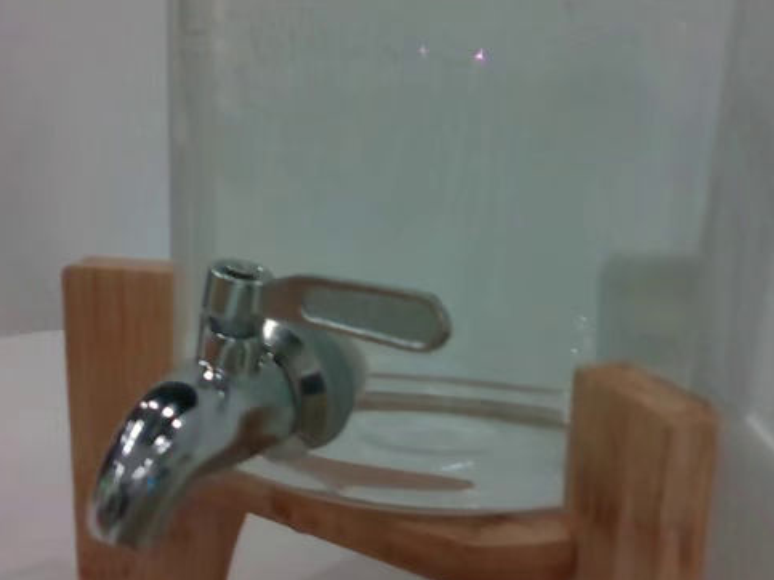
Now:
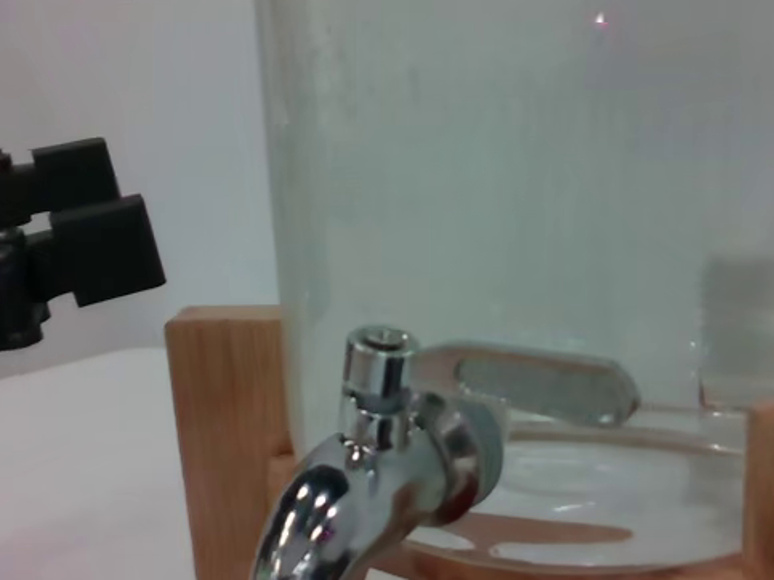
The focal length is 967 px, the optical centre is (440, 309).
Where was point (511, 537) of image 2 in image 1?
[360, 481]
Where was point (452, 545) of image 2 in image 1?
[305, 485]
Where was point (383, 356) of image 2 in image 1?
[239, 284]
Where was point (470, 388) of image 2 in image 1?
[309, 315]
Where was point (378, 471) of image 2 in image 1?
[229, 393]
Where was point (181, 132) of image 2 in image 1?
[128, 121]
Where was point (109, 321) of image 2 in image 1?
[43, 305]
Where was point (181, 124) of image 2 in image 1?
[129, 114]
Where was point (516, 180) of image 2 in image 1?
[380, 143]
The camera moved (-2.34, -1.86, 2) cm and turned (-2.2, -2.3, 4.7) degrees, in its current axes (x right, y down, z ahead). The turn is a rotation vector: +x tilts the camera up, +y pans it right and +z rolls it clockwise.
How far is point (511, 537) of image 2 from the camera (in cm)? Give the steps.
In image 1: (360, 481)
Lens distortion: small
Corrected for the turn = (360, 481) rotated by (2.2, 2.3, -4.7) degrees = (412, 447)
Disparity in x = 412 - 511 = -99 px
Pixels from centre = 412 - 440 = -28 px
Depth = (focal length * move right - pixels from centre * move ahead) / disparity = (967 * (-2.34) - (-28) * 2) / (-99) = (-2262.78 - (-56)) / (-99) = -2206.78 / (-99) = 22.3 cm
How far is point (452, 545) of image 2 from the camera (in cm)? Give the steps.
In image 1: (305, 485)
Lens distortion: small
Corrected for the turn = (305, 485) rotated by (2.2, 2.3, -4.7) degrees = (358, 455)
Disparity in x = 358 - 452 = -94 px
Pixels from centre = 358 - 440 = -82 px
Depth = (focal length * move right - pixels from centre * move ahead) / disparity = (967 * (-2.34) - (-82) * 2) / (-94) = (-2262.78 - (-164)) / (-94) = -2098.78 / (-94) = 22.3 cm
